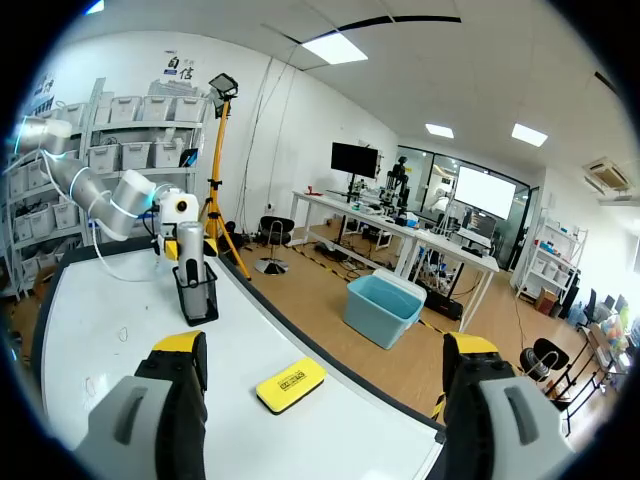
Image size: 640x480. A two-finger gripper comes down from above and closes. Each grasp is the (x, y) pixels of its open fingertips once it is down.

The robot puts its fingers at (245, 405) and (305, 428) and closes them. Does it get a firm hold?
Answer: No

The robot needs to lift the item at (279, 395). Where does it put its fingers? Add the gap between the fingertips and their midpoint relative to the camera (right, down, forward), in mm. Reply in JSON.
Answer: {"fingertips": [[270, 375], [315, 402]], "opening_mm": 83, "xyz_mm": [-50, 220, 264]}

